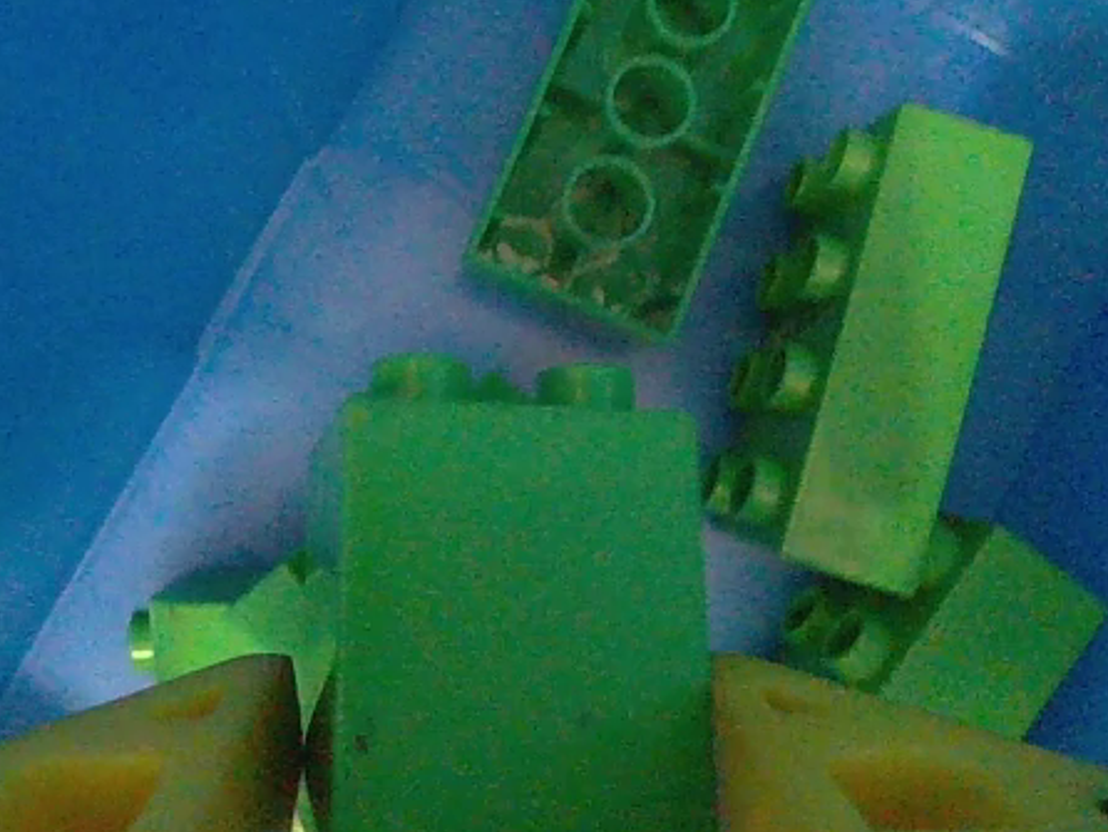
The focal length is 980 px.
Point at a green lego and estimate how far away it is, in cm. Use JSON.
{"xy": [617, 182], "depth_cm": 14.0}
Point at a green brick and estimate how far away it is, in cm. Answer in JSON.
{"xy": [508, 741], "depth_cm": 7.9}
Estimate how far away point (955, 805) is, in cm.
7.0
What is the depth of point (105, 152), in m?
0.090
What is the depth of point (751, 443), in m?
0.148
